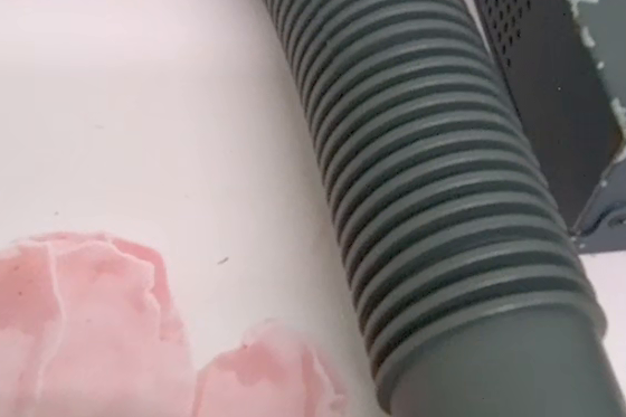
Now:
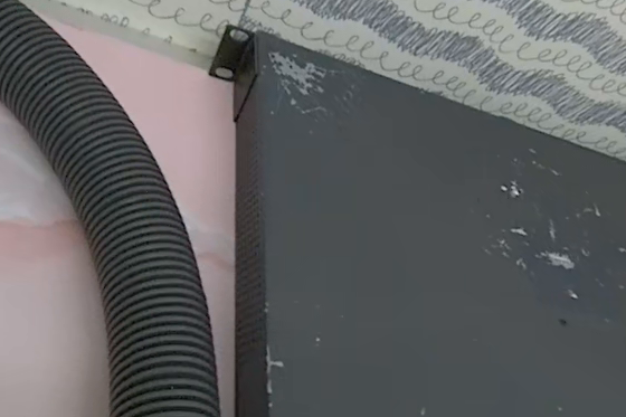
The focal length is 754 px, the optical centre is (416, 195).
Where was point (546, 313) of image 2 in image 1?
out of view
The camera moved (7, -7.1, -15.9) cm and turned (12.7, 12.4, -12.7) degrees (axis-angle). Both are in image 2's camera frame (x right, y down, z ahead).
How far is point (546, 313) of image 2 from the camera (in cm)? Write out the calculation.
In image 1: out of view, so can't triangulate
Depth ~ 47.5 cm
